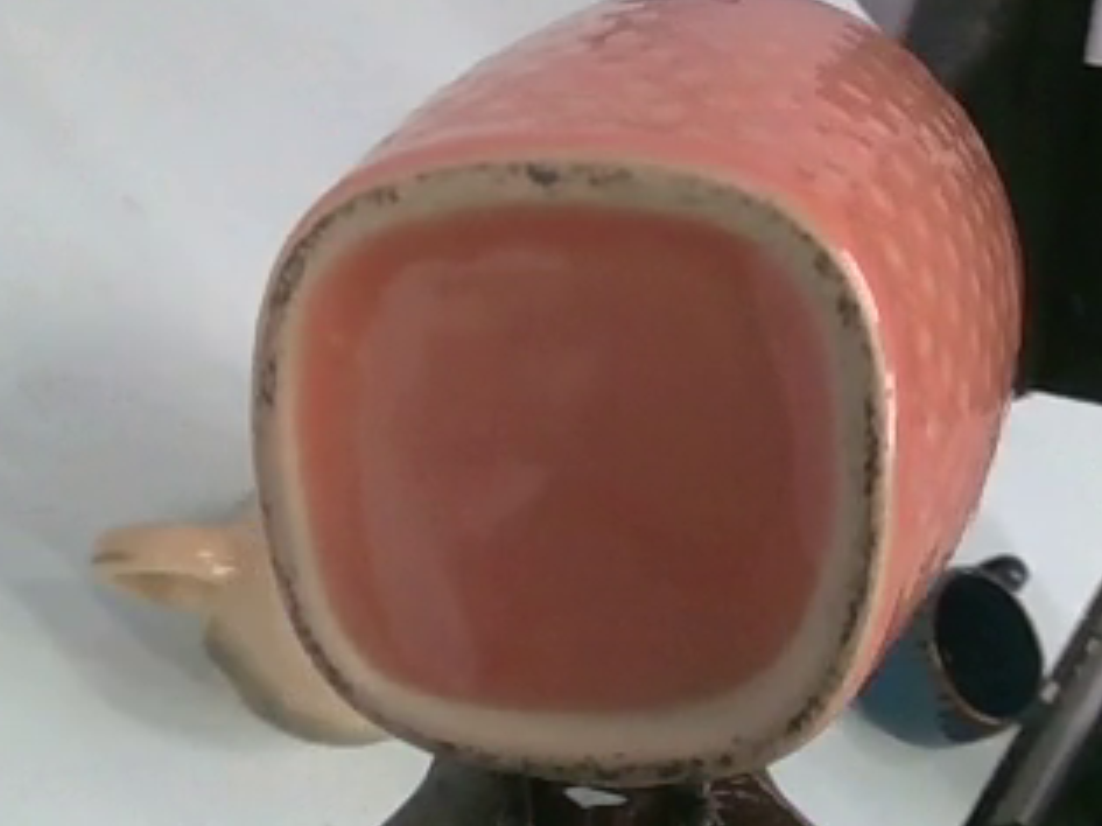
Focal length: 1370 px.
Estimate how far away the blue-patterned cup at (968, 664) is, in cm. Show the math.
Physical size ≈ 9.1 cm
Edge pixels: (913, 743), (1021, 592)
Size in the image = √((1021 − 913)² + (743 − 592)²) = 186 px
Depth = focal length × physical size / size in the image = 1370 × 9.1 / 186 = 67.0 cm
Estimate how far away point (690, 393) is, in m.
0.088
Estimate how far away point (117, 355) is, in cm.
51.2
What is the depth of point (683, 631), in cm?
9.4
